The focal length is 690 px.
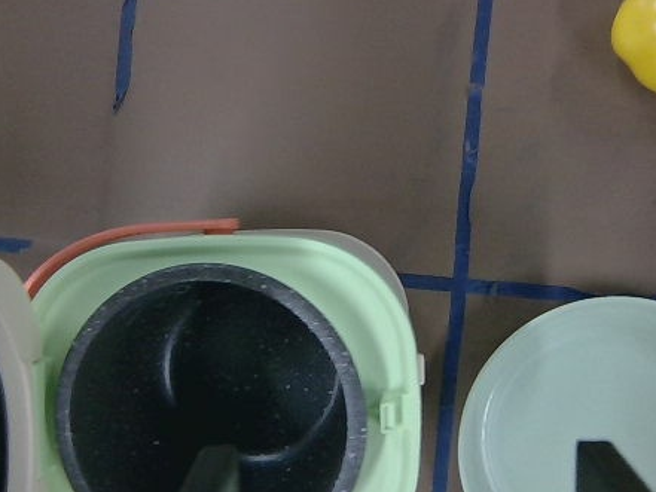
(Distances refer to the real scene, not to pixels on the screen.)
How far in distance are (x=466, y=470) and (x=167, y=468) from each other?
19.1cm

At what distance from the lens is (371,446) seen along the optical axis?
1.036 ft

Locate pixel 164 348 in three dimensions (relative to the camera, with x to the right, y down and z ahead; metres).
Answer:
(-0.095, 0.059, 0.406)

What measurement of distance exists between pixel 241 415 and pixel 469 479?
155mm

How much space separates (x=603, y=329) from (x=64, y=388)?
32.2cm

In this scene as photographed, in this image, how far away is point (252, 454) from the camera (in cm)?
41.7

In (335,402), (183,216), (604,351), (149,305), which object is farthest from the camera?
(183,216)

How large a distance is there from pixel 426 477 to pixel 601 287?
177 millimetres

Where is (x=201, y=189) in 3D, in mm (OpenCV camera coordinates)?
(-88, -39, 481)

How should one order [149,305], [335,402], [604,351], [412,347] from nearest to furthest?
[412,347]
[149,305]
[335,402]
[604,351]

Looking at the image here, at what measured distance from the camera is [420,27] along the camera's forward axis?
0.46 m

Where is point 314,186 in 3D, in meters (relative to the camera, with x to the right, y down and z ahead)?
(-0.009, -0.041, 0.472)

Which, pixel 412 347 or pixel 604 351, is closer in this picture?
pixel 412 347

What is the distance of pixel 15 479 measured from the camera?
0.31 m

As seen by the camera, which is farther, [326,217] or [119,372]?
[326,217]

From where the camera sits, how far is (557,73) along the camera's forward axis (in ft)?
1.47

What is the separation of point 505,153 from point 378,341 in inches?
7.99

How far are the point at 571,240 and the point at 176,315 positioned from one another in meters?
0.26

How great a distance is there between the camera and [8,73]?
19.32 inches

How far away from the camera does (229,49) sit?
1.547 ft

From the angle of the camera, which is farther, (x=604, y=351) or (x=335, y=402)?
(x=604, y=351)

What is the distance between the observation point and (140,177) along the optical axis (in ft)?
1.59

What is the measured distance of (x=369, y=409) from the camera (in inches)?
12.36
